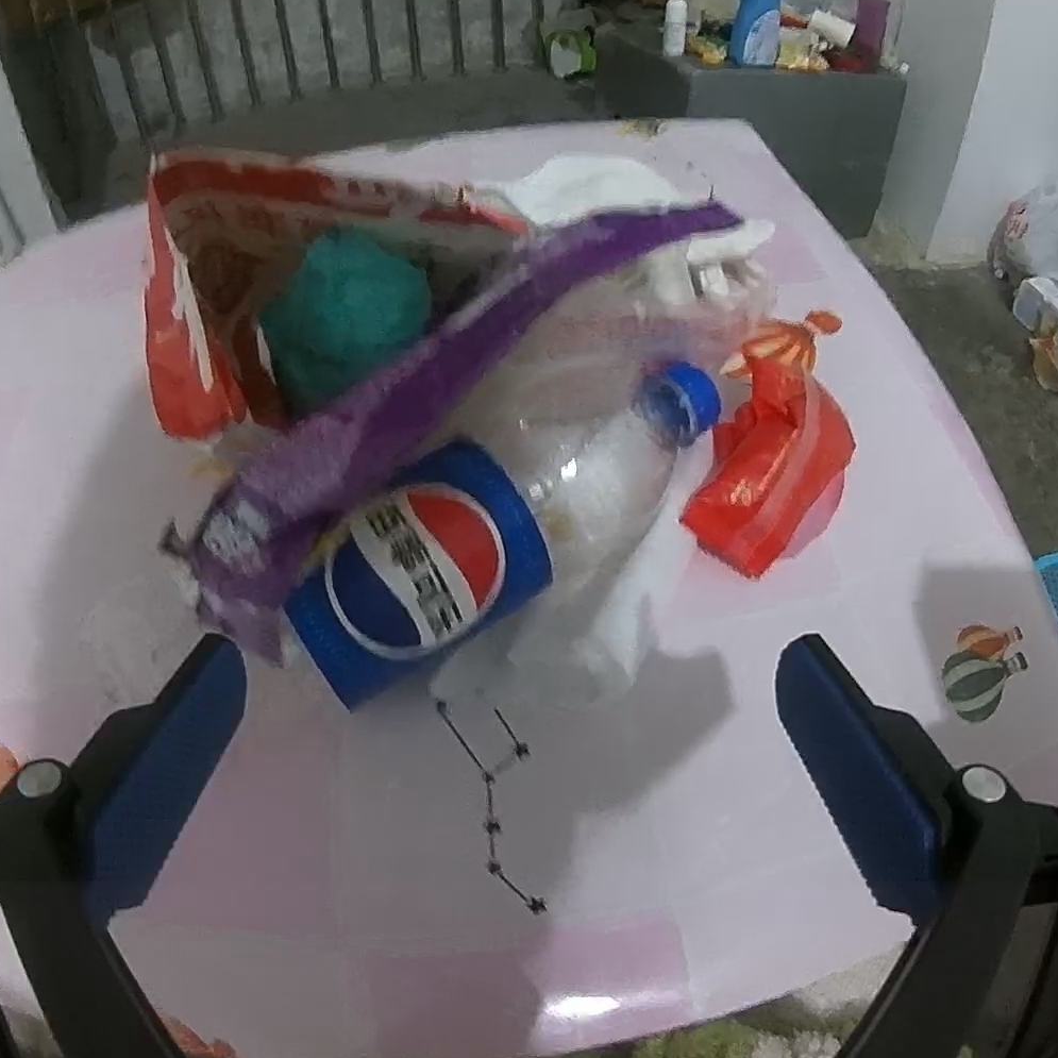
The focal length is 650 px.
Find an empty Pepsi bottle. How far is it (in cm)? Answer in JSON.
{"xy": [459, 537], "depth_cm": 17.8}
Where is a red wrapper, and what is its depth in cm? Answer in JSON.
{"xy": [770, 463], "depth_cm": 22.0}
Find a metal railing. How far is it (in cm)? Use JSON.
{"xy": [289, 4], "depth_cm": 169.9}
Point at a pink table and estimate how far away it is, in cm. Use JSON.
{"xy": [313, 920], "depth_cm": 15.6}
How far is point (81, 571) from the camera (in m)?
0.241
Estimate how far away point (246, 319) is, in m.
0.235
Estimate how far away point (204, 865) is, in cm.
16.6
